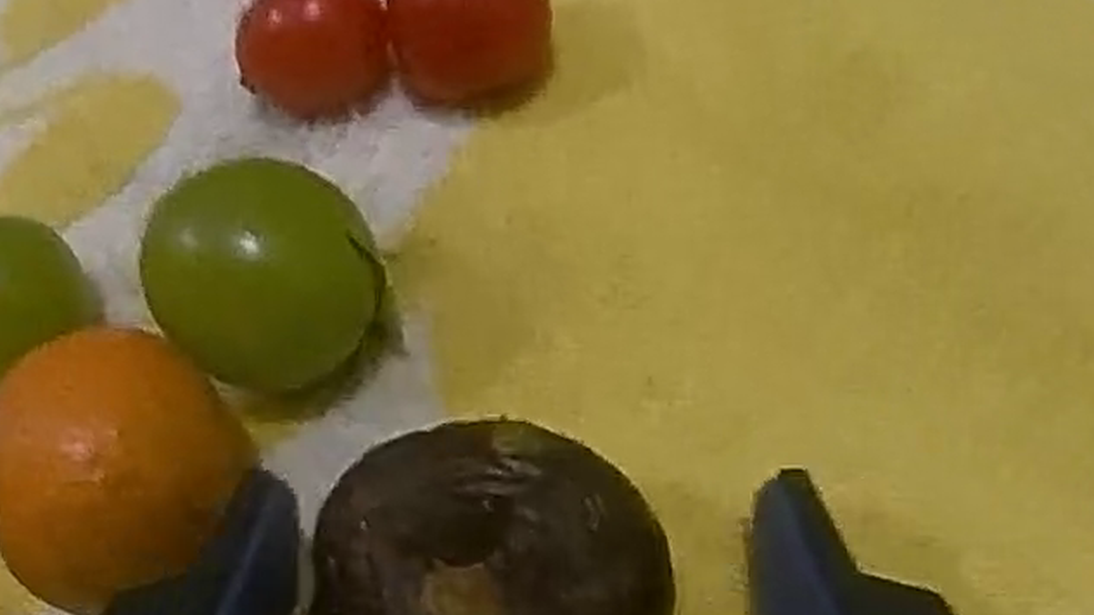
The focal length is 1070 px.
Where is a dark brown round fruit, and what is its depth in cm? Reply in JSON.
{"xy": [495, 576], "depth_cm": 11.1}
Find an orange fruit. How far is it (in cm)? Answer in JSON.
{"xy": [120, 458], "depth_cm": 11.9}
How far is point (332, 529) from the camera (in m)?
0.118
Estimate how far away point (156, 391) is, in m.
0.125
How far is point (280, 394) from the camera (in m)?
0.158
